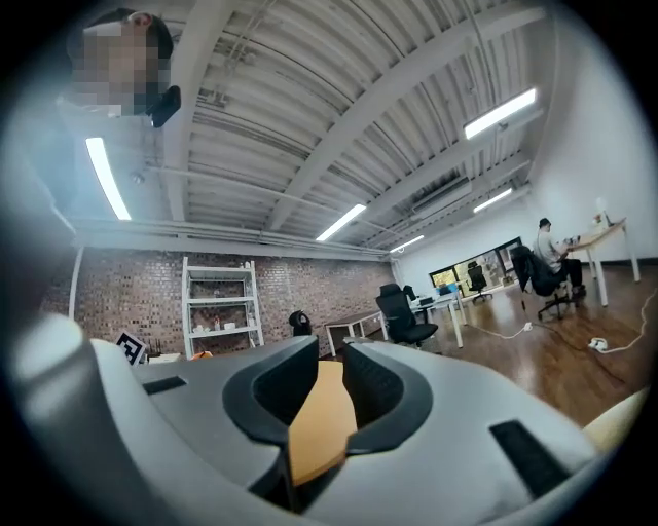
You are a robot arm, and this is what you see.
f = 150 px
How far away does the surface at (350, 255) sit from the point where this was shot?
14.7 feet
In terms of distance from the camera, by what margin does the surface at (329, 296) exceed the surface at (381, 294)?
4.7 feet
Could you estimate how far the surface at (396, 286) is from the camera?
7.0 feet
